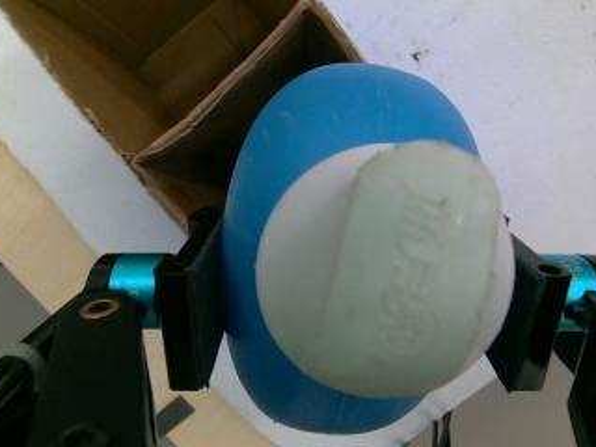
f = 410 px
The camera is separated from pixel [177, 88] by 318 millimetres.
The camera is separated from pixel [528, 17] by 303 millimetres.
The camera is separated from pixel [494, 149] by 317 millimetres.
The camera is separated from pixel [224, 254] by 88 millimetres.
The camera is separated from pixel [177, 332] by 77 millimetres.
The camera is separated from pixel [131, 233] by 341 millimetres.
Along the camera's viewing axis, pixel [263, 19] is 304 millimetres out.
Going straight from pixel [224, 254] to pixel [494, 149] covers 294 millimetres.
